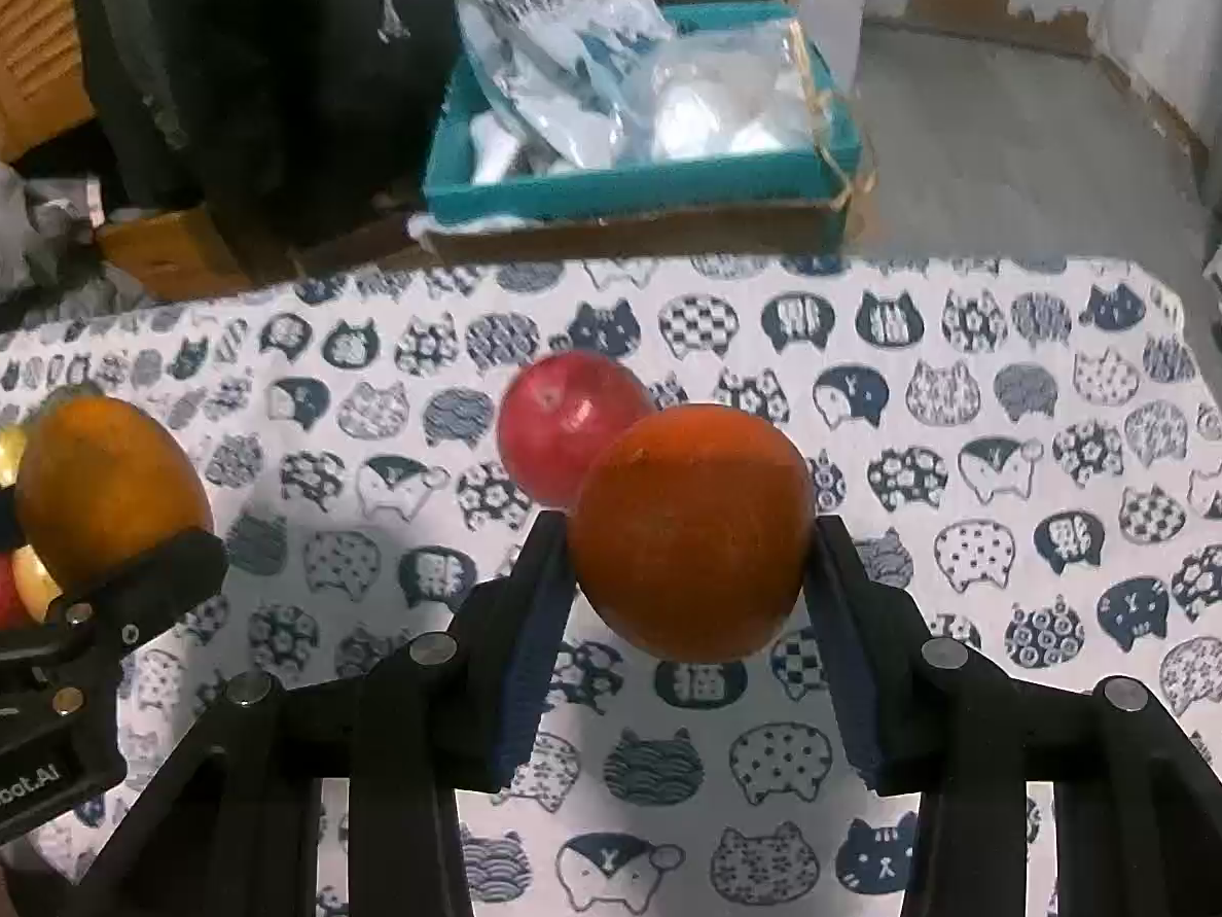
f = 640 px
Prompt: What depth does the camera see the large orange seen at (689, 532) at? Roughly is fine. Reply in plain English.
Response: It's about 4 inches away.

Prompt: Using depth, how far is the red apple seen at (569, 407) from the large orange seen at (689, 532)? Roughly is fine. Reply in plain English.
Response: Somewhere around 7 inches.

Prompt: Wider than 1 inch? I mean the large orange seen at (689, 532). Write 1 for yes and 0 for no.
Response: 1

